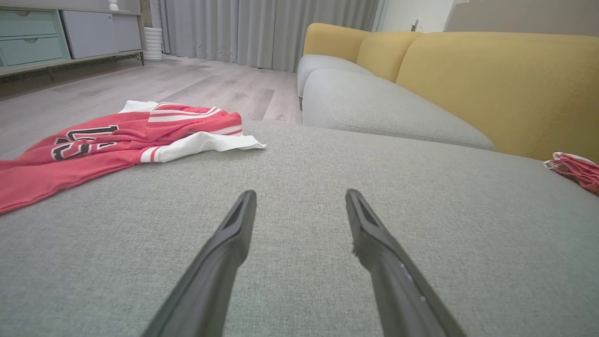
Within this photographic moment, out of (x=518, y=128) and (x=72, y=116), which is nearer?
(x=518, y=128)

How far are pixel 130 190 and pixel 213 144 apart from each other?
101 millimetres

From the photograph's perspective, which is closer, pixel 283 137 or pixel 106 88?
pixel 283 137

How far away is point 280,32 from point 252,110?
7.471ft

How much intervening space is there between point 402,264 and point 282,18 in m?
3.892

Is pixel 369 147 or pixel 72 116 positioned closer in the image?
pixel 369 147

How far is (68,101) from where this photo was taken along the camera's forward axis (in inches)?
53.08

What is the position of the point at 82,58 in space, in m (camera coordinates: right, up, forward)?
(-1.690, 0.942, 1.680)

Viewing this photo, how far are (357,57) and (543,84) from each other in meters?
2.255

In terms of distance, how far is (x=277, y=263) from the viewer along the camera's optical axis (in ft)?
0.580

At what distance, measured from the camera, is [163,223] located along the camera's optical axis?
0.192m

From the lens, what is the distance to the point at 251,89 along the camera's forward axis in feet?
7.272

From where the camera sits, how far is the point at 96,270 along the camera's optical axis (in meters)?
0.153

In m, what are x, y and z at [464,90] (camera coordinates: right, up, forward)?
(0.680, 0.368, 0.926)

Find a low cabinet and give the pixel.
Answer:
[47, 32]

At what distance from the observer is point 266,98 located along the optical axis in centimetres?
199.9

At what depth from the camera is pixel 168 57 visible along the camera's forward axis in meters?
3.076

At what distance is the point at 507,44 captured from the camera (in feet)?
2.531
